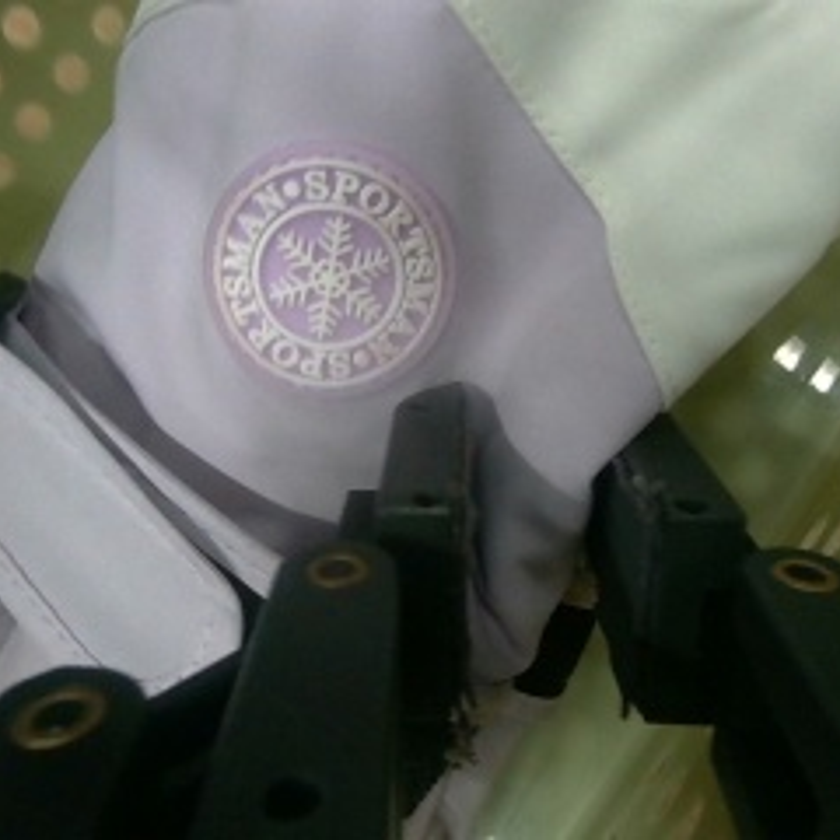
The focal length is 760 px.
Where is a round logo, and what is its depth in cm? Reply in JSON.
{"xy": [330, 246], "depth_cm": 8.9}
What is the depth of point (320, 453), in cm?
9.4
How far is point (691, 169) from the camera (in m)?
0.082
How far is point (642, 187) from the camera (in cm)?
8.2
